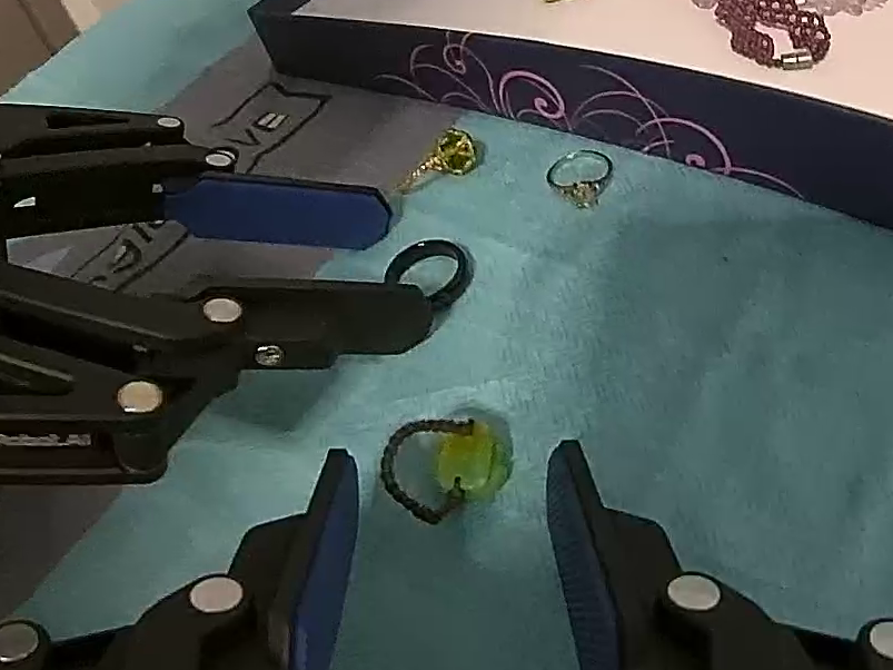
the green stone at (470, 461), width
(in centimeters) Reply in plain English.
To grasp the green stone at (470, 461), the gripper must open about 1.5 cm.
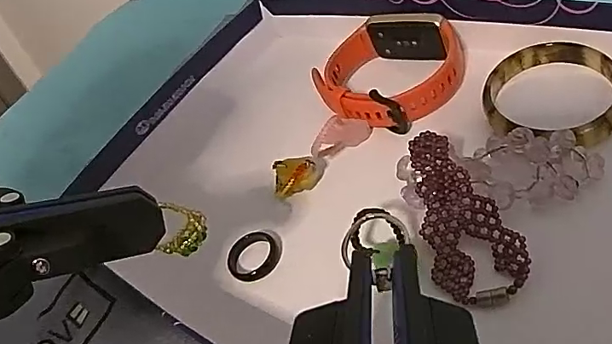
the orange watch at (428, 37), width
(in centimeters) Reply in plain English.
To grasp the orange watch at (428, 37), the gripper must open about 6.6 cm.
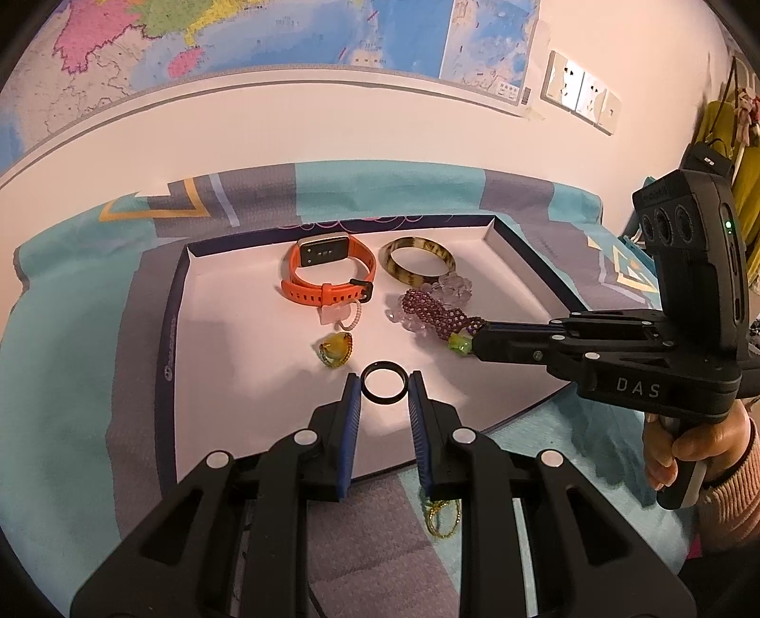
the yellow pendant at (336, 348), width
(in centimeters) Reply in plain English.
To grasp the yellow pendant at (336, 348), the gripper must open about 2.3 cm.
